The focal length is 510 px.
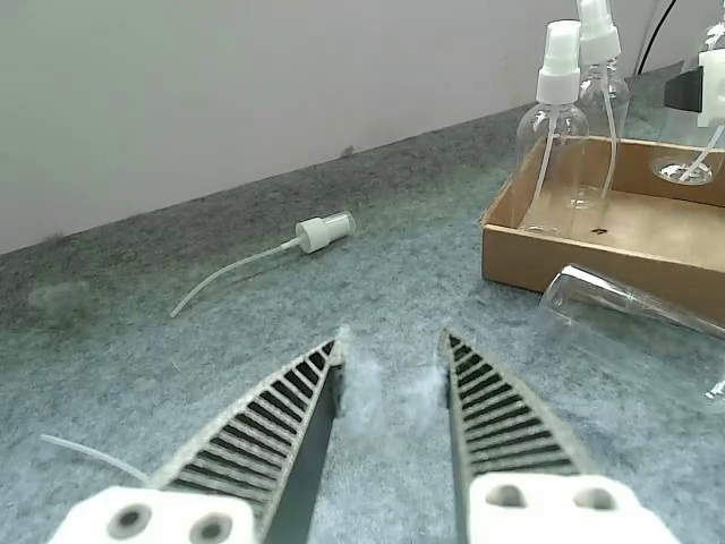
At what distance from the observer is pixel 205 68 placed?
0.41m

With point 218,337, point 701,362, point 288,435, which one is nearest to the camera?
point 288,435

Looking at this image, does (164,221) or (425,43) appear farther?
(425,43)

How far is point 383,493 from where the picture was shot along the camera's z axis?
222 millimetres

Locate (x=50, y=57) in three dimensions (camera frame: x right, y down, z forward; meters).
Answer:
(-0.223, -0.153, 0.365)

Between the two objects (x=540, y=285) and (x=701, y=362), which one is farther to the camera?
(x=540, y=285)

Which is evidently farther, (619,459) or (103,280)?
(103,280)

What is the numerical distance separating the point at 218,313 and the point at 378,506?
0.549 ft

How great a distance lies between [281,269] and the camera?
1.196ft

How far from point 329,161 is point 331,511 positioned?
35.3cm

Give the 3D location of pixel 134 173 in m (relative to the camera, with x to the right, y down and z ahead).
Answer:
(-0.192, -0.082, 0.431)

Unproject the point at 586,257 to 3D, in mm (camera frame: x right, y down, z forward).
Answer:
(125, -8, 286)

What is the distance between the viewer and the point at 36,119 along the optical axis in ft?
1.25

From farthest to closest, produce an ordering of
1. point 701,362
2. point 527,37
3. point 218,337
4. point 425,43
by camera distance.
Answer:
point 527,37, point 425,43, point 218,337, point 701,362

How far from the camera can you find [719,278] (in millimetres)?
255

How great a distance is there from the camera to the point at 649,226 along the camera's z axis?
362mm

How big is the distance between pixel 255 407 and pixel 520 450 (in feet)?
0.17

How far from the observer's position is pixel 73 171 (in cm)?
41.0

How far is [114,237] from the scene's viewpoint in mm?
421

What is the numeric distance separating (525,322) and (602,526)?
0.771ft

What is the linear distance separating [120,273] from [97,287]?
18 millimetres

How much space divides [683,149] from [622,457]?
0.22 m

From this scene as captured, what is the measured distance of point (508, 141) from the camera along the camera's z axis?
50.2cm
